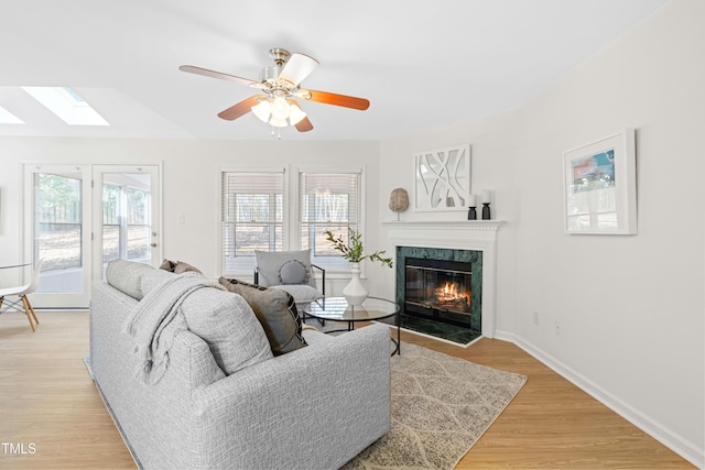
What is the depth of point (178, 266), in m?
2.141
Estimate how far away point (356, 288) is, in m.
2.963
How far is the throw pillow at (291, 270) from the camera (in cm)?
380.8
